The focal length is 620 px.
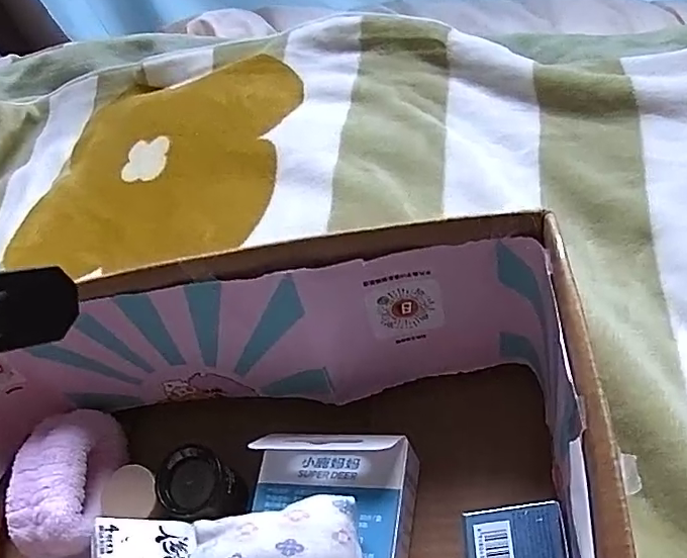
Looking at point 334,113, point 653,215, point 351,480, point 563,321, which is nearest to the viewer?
point 563,321

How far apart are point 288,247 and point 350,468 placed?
91 millimetres

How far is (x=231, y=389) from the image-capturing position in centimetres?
29.3

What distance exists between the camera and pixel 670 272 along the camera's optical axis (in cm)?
31.3

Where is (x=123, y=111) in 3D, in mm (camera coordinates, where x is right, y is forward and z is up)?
(-198, 529, 156)

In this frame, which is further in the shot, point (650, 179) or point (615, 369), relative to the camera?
point (650, 179)

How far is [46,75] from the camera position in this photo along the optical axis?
2.008 ft

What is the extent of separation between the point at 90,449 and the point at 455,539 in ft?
0.581

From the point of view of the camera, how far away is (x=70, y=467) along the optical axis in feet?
0.864

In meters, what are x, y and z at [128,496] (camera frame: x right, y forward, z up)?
(-0.101, 0.265, -0.096)

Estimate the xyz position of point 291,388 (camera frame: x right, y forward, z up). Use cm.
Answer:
(-2.4, 28.5, -5.0)

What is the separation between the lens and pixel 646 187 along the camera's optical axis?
355 millimetres

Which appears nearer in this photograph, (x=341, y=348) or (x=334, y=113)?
(x=341, y=348)

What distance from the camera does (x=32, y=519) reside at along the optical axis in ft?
0.828

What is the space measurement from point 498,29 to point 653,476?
0.437 m

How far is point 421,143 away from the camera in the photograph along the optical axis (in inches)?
16.35

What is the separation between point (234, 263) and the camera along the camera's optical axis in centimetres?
23.8

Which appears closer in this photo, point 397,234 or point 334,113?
point 397,234

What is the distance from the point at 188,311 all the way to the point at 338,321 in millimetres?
63

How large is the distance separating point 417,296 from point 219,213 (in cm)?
20.9

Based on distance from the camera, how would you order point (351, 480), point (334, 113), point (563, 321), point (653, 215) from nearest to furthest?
point (563, 321) → point (351, 480) → point (653, 215) → point (334, 113)

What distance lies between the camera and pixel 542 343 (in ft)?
0.800

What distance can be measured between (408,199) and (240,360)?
16.0 cm
